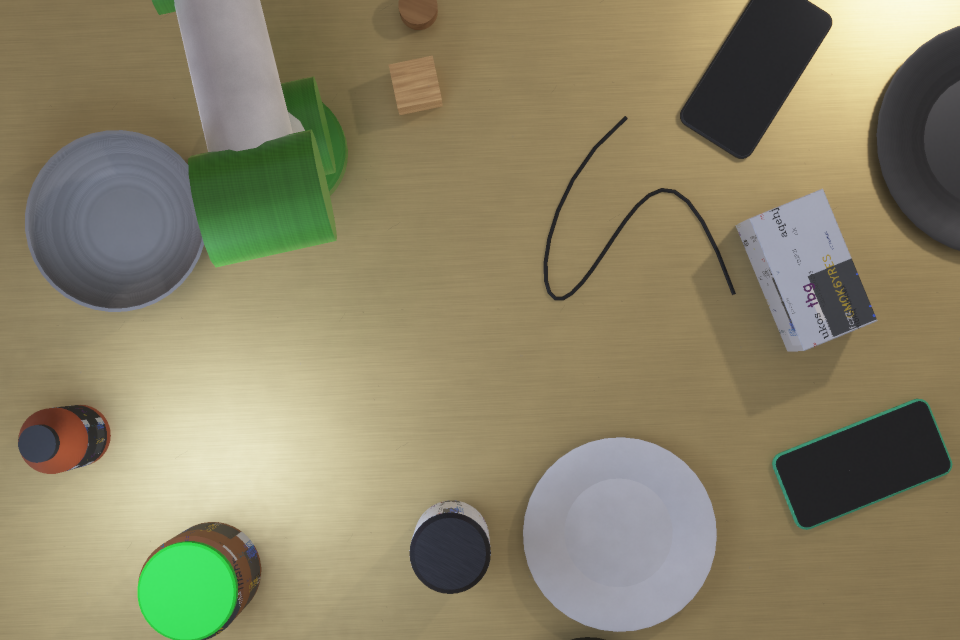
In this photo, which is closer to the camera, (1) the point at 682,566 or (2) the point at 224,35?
(2) the point at 224,35

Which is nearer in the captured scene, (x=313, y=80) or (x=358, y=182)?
(x=313, y=80)

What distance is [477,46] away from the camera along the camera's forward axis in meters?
1.468

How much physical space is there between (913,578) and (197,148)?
73.9 cm

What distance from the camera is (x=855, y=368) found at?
1463 mm

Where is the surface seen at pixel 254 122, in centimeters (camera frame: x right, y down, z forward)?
(-15.7, -13.8, 115.0)

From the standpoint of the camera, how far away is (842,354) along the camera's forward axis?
146.4cm

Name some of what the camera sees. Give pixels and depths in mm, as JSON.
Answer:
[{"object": "bottle", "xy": [63, 438], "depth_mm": 1334}, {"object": "phone", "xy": [862, 464], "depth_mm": 1453}]

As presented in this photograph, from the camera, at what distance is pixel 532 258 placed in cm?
146.4

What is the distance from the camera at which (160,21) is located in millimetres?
1467

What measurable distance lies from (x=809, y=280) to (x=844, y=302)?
0.114 feet

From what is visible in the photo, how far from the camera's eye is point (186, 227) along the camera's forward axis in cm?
145.0

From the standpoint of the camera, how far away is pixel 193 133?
1464 mm

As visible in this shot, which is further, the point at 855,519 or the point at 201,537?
the point at 855,519

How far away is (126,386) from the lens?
1.459 meters

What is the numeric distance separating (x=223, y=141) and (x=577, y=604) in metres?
0.543

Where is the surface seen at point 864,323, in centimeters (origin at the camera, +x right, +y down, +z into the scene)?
(32.4, 0.3, 139.0)

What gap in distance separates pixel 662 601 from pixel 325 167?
0.480 metres
